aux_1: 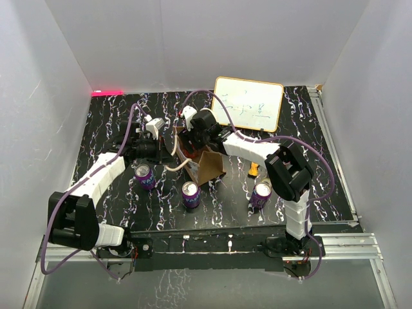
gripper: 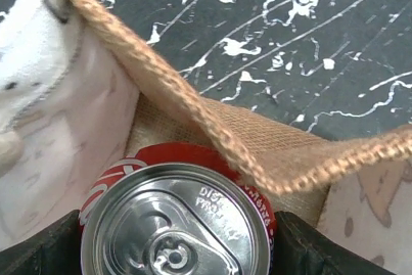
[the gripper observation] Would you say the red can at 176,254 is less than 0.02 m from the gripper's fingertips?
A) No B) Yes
A
